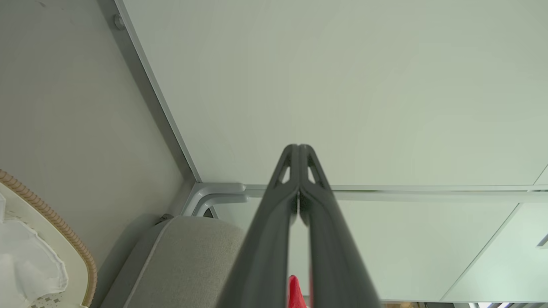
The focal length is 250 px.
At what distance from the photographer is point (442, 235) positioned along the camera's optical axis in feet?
2.912

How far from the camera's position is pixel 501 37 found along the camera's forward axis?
0.494 metres

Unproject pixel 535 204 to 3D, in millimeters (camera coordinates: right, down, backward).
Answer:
(897, 175, -732)

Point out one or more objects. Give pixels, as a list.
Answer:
- clothing (295, 301)

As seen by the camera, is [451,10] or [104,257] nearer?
[451,10]

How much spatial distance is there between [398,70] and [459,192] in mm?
500

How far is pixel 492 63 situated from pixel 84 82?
975 millimetres

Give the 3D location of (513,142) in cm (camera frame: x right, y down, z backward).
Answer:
(69.3, -3.3, -63.3)

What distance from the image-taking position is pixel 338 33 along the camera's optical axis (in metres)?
0.561

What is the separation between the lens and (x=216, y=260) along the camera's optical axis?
0.625 m

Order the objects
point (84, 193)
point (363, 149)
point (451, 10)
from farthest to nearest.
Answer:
1. point (363, 149)
2. point (84, 193)
3. point (451, 10)

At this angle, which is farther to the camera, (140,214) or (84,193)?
(140,214)

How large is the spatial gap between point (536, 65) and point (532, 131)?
0.200m

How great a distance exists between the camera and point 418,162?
732 mm

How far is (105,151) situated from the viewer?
0.646 metres

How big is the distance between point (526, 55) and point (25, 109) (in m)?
1.073

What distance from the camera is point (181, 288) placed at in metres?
0.570

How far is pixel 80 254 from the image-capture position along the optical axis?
407mm
